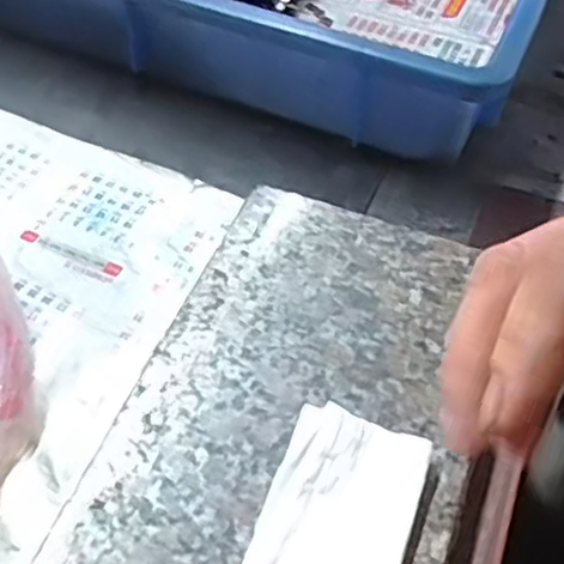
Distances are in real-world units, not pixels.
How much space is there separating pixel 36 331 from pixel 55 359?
19mm

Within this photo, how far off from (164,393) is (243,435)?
0.038 metres

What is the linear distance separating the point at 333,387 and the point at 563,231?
0.505 feet

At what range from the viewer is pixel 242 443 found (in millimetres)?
306

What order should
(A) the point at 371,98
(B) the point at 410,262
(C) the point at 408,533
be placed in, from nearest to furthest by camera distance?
1. (C) the point at 408,533
2. (B) the point at 410,262
3. (A) the point at 371,98

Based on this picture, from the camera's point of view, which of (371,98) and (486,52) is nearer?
(371,98)

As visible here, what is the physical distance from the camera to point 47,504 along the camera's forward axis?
31.2 centimetres

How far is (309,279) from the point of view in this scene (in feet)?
1.171

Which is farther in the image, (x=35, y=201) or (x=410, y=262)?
(x=35, y=201)

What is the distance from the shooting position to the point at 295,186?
17.07 inches

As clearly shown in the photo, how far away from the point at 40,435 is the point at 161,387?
2.31 inches

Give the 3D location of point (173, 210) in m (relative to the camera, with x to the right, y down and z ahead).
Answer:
(-0.059, -0.039, 0.415)

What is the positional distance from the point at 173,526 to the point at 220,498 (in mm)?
20

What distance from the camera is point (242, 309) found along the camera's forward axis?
1.135ft

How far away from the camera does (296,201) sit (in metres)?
0.386

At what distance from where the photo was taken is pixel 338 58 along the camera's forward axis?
387mm

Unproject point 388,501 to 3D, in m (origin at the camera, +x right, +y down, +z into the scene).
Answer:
(0.038, 0.078, 0.291)

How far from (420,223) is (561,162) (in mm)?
95

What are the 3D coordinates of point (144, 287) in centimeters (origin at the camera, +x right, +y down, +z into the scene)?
(-6.8, 0.3, 38.1)

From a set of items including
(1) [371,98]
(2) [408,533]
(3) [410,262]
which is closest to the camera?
(2) [408,533]

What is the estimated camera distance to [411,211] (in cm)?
42.0

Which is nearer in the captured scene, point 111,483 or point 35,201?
point 111,483

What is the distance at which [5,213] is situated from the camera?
0.412 m
